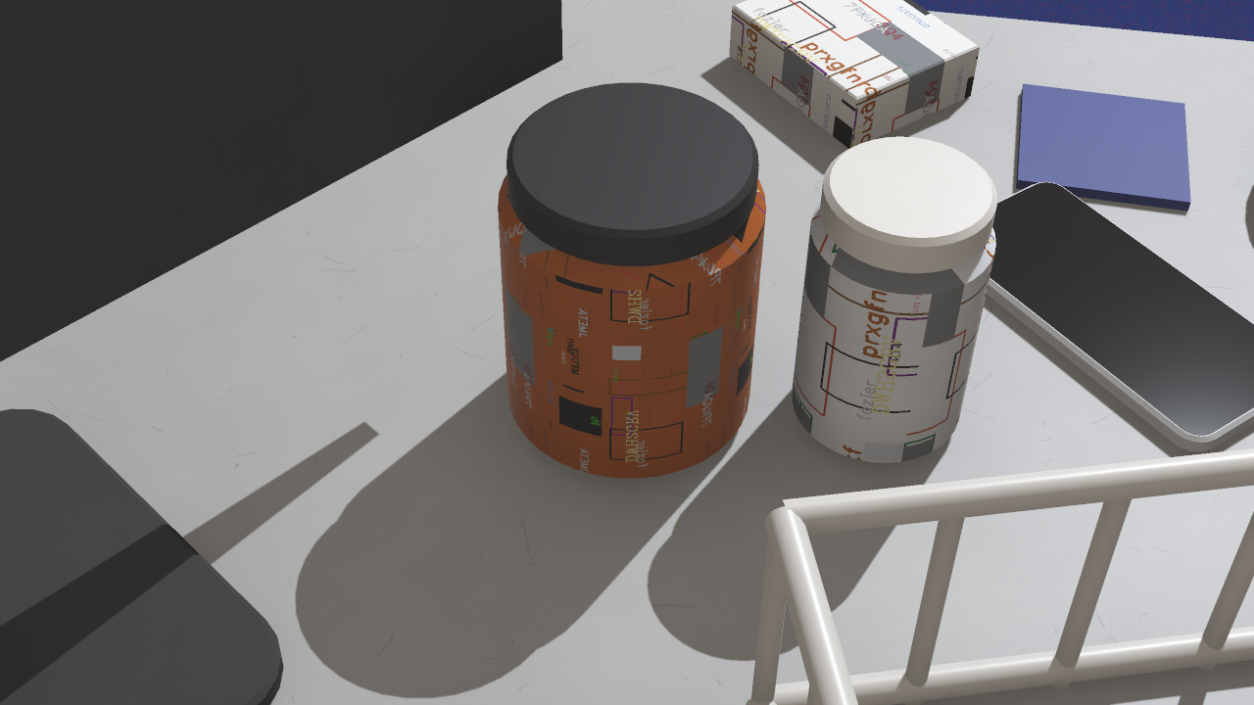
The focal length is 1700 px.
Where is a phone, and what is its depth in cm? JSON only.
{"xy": [1124, 316], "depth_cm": 65.0}
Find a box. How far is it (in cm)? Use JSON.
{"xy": [854, 61], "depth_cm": 73.7}
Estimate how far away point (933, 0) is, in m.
2.393
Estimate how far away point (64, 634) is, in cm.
53.6
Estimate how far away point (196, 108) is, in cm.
48.7
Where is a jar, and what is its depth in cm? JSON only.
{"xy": [892, 298], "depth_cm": 54.4}
